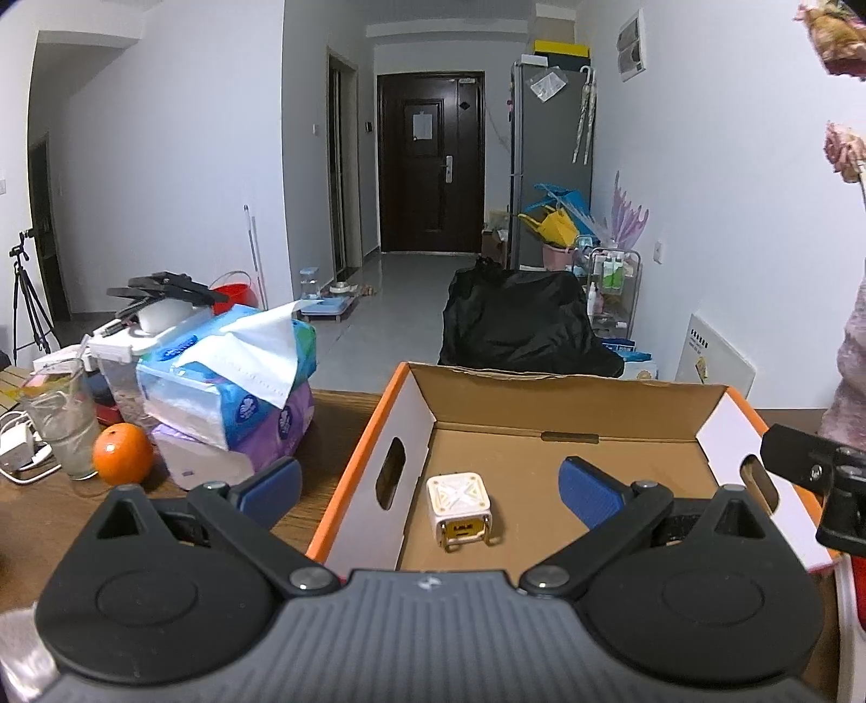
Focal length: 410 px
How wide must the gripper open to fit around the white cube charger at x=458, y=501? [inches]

Just about 1.7 inches.

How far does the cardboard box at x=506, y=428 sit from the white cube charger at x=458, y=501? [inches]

roughly 5.2 inches

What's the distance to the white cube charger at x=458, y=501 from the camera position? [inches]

Roughly 10.4 inches.

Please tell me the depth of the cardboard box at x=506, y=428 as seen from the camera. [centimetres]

The depth is 38.2 centimetres.

